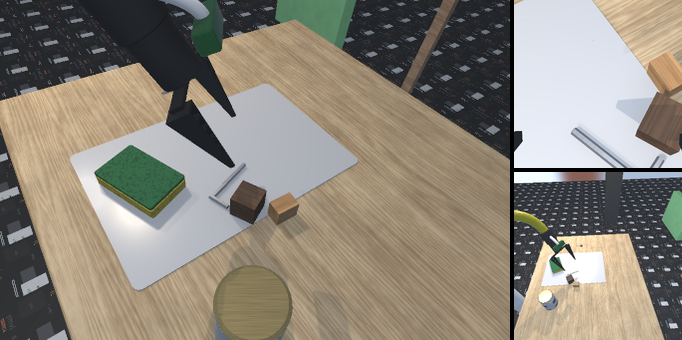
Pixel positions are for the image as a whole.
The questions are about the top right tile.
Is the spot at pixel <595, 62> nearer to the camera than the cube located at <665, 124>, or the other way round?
The cube located at <665, 124>
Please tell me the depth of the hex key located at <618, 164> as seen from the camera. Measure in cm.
22.6 cm
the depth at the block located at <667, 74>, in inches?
9.0 in
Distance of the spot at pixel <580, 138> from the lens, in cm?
23.9 cm
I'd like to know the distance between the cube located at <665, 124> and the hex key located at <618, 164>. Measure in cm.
6.1 cm
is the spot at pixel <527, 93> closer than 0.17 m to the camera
No
